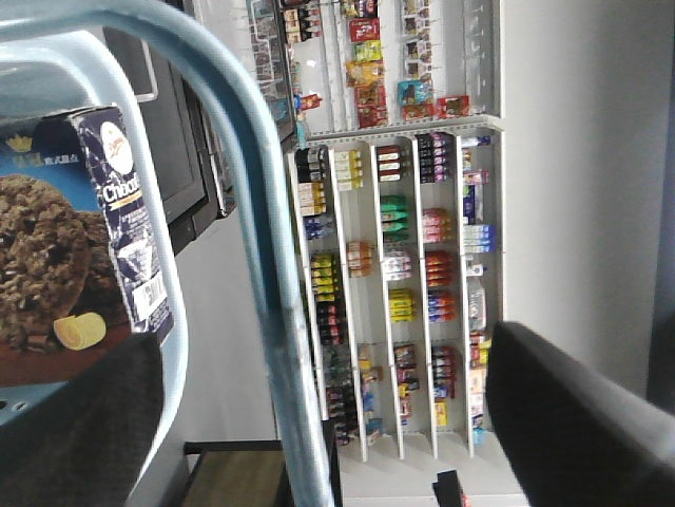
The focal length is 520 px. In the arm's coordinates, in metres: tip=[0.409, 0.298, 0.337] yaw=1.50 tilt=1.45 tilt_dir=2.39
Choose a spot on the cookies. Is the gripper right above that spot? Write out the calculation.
Cookies: pixel (74, 243)
Where the gripper would land: (296, 361)
Gap right in the picture: about 0.064 m (as if seen from straight overhead; perspective puts the point's pixel left of the landing spot)
Gap up in the picture: about 0.074 m
Picture right, in the arm's axes = (cos(yaw), sin(yaw)) = (cos(1.50), sin(1.50)) = (0.071, 0.997)
Picture up, in the arm's axes = (-sin(yaw), cos(yaw)) = (-0.997, 0.071)
Move = gap right * picture right + gap up * picture up = 0.064 * (0.071, 0.997) + 0.074 * (-0.997, 0.071) = (-0.069, 0.069) m
Target = tip + move = (0.409, 0.298) + (-0.069, 0.069) = (0.340, 0.367) m
Distance to move = sqrt((-0.069)^2 + 0.069^2) = 0.098 m
Lined up (within 0.02 m)? 0.098 >= 0.02, so no
